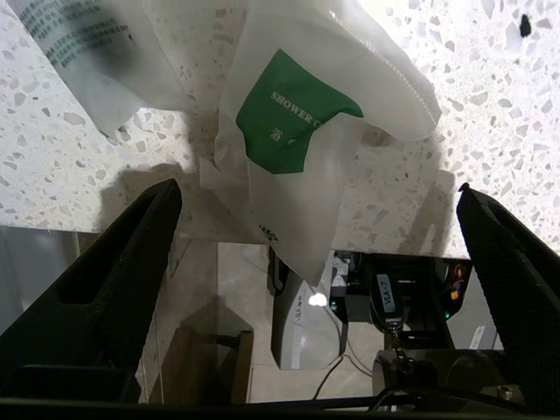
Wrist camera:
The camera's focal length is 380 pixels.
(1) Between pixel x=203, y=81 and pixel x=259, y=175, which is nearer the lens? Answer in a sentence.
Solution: When pixel x=259, y=175 and pixel x=203, y=81 are compared by distance to the camera, the closer is pixel x=259, y=175.
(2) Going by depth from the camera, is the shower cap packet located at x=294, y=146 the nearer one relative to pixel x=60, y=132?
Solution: Yes
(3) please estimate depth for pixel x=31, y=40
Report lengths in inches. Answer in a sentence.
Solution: The depth of pixel x=31, y=40 is 4.9 inches.
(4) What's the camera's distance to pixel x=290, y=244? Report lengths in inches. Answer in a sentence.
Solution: Relative to the camera, pixel x=290, y=244 sits at a depth of 4.8 inches.
